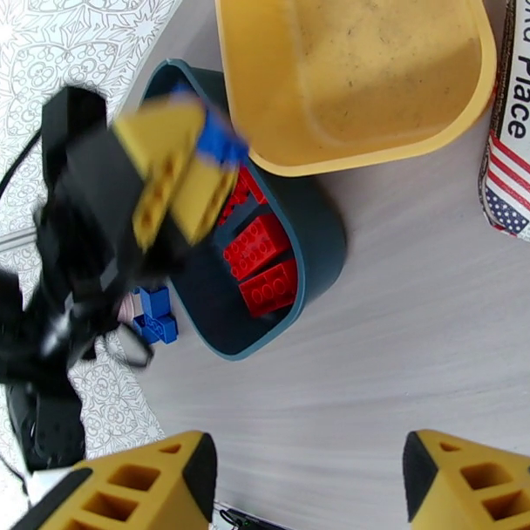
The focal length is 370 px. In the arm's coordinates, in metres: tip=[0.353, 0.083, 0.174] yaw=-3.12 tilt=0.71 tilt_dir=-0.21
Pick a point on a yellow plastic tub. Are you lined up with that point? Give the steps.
Yellow plastic tub: at (338, 84)
Spot straight below the gripper: (487, 281)
Offset right in the picture ≈ -0.108 m
Offset up in the picture ≈ 0.121 m
Picture right, in the arm's axes = (cos(yaw), sin(yaw)) = (cos(-3.12), sin(-3.12)) = (-1.000, -0.022)
Picture up, in the arm's axes = (-sin(yaw), cos(yaw)) = (0.022, -1.000)
Move = offset right * picture right + offset up * picture up = -0.108 * (-1.000, -0.022) + 0.121 * (0.022, -1.000) = (0.111, -0.119) m
Target = tip + move = (0.353, 0.083) + (0.111, -0.119) = (0.464, -0.036) m
Distance to move = sqrt(0.111^2 + (-0.119)^2) = 0.163 m
Lined up (within 0.02 m)? 0.163 >= 0.02, so no
